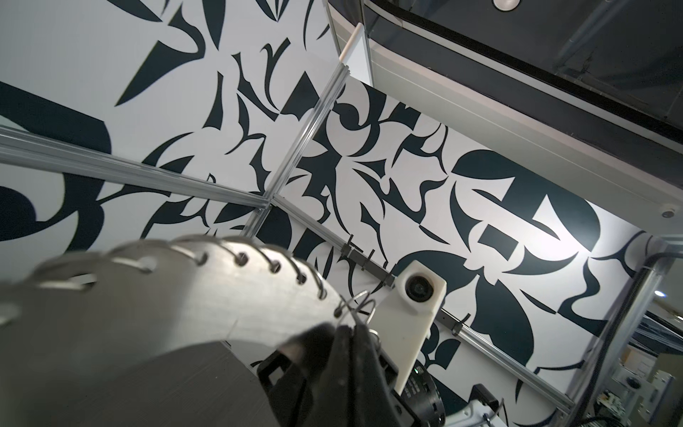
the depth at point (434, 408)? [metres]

0.212 metres.

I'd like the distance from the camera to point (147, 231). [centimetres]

51.1 centimetres.

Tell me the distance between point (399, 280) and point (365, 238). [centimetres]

57.8 centimetres.

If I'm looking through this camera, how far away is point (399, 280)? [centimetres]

19.4 centimetres.

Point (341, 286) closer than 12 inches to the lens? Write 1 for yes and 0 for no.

0

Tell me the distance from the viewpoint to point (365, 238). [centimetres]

77.0 centimetres.

